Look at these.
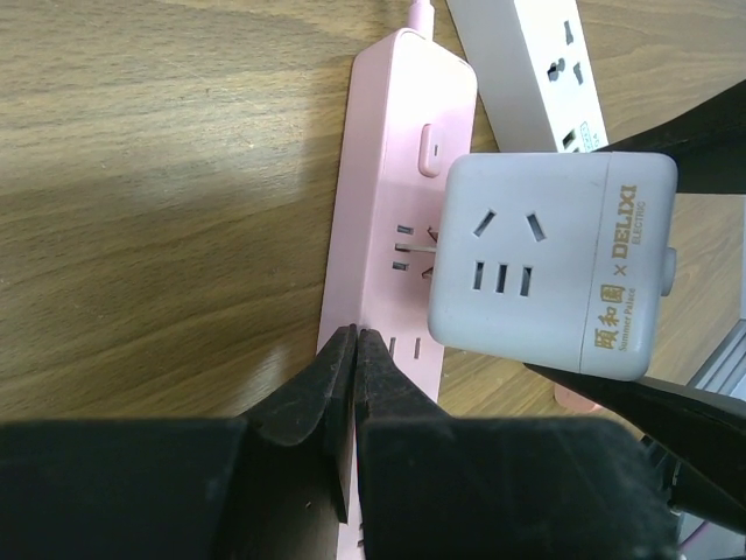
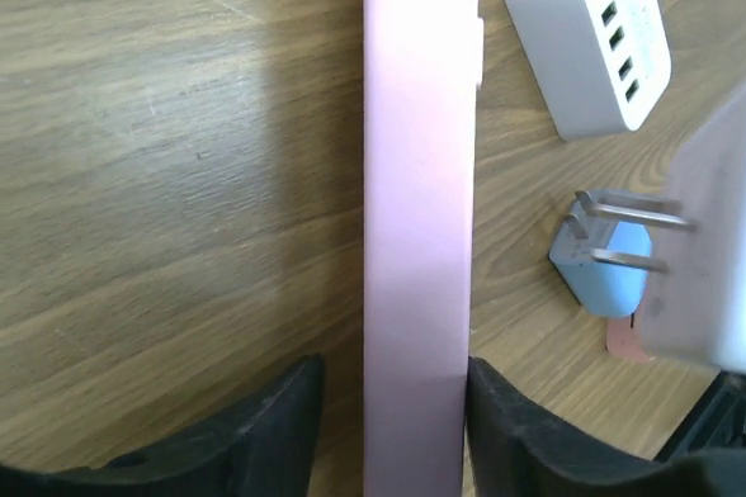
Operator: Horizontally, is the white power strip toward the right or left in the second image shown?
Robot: Right
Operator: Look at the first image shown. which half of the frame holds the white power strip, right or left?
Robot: Right
